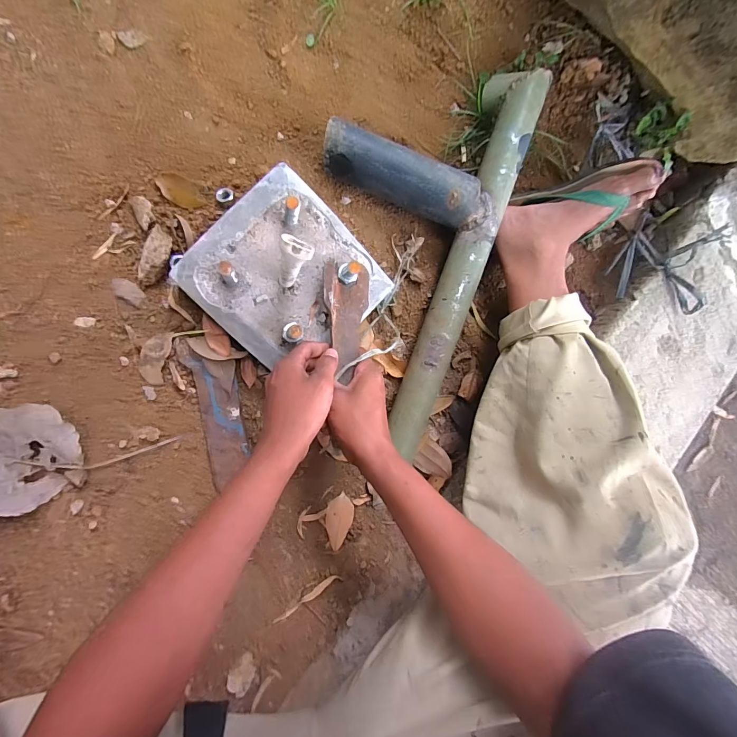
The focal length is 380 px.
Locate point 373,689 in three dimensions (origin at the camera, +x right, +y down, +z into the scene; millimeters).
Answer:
(5, 310, 371)

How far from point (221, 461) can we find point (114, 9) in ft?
2.045

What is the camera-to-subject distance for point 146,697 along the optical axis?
25.5 cm

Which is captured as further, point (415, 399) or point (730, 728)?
point (415, 399)

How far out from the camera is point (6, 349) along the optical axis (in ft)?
1.539

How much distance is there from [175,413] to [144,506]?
0.120 meters

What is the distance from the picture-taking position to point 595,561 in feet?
1.278

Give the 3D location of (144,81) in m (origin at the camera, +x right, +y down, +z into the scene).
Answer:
(-0.304, -0.390, 0.521)

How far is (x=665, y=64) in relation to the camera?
535 mm

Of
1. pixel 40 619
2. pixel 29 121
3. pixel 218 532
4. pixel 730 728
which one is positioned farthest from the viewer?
pixel 29 121

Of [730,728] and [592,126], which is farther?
[592,126]

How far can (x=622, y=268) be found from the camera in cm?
61.3

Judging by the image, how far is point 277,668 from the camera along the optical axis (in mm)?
519

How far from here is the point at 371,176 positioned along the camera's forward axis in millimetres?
531

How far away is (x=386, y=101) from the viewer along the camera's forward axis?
0.595m

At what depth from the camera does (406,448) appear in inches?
21.28

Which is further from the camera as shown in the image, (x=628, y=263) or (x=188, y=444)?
(x=628, y=263)

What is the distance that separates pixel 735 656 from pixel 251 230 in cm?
117.5

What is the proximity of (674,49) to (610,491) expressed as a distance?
582 millimetres

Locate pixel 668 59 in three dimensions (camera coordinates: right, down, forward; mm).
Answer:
(412, -424, 527)

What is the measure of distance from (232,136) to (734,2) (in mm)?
616

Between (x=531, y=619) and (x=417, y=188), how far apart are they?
0.504 meters

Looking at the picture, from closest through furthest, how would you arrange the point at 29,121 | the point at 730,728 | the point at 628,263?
the point at 730,728
the point at 29,121
the point at 628,263
